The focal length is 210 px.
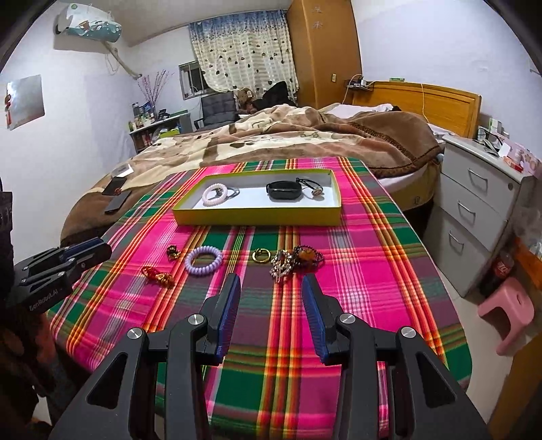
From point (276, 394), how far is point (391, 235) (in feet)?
0.836

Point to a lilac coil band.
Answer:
(203,261)

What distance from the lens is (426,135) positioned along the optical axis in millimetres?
639

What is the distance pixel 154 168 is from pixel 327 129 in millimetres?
999

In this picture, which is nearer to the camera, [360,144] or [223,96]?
[360,144]

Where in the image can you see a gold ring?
(261, 255)

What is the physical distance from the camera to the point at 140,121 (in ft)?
6.856

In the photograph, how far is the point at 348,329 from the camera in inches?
2.77

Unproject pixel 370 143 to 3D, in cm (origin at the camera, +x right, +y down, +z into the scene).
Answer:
(45.6, -37.8, 80.9)

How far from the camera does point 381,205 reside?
0.332 meters

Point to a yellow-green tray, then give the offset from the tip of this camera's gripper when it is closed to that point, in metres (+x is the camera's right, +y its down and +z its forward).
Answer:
[257, 216], offset (-0.019, -0.052, 0.185)

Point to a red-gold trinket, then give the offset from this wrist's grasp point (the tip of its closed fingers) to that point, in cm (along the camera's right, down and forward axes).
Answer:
[156,275], offset (-15.4, 2.8, 11.8)

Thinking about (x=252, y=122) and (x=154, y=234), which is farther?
(x=252, y=122)

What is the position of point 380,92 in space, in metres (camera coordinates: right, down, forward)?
(0.969, -1.175, 1.344)

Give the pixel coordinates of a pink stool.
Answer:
(508, 311)

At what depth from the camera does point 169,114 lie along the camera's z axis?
227.5 centimetres

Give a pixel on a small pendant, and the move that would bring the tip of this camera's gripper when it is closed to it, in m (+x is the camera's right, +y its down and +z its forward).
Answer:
[316,193], offset (0.085, -0.098, 0.242)

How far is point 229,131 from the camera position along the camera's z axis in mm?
1337

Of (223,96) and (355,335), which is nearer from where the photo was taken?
(355,335)

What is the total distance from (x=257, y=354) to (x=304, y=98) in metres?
2.606

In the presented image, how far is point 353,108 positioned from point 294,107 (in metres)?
0.509

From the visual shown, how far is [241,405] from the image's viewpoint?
0.401ft

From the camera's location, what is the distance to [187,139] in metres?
1.408
